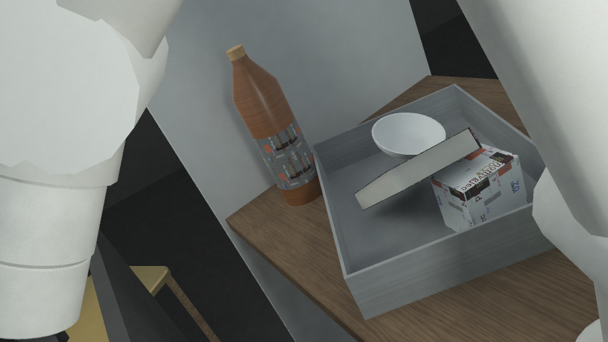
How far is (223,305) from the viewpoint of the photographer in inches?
79.97

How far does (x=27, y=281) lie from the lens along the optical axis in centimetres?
26.7

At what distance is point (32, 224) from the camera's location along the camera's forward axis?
0.26 meters

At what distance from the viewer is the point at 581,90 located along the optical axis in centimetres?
21.0

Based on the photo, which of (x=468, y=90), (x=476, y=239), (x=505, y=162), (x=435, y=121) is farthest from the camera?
(x=468, y=90)

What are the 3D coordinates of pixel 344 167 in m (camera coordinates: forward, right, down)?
(0.926, 0.082, -0.008)

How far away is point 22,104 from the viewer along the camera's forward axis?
9.38 inches

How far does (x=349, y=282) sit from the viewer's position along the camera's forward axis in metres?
0.55

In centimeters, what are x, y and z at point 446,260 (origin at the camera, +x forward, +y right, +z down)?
(54.8, 17.2, 10.8)

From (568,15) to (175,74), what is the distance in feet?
2.45

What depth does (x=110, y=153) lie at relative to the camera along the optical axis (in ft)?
0.84

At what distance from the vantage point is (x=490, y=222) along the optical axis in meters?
0.53

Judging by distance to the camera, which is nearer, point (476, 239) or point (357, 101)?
point (476, 239)

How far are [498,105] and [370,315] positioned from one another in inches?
20.77

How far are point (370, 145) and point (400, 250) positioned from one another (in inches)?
11.84

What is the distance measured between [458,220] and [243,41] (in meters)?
0.53

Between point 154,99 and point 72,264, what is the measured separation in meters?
0.59

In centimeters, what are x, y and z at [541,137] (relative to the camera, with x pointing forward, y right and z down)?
(24.8, 12.9, -1.8)

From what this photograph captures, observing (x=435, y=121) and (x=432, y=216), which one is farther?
(x=435, y=121)

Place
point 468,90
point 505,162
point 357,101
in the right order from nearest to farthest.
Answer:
point 505,162
point 468,90
point 357,101

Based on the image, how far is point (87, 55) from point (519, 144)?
60.5cm

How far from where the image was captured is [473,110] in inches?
31.78

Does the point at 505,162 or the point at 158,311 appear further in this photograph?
the point at 158,311
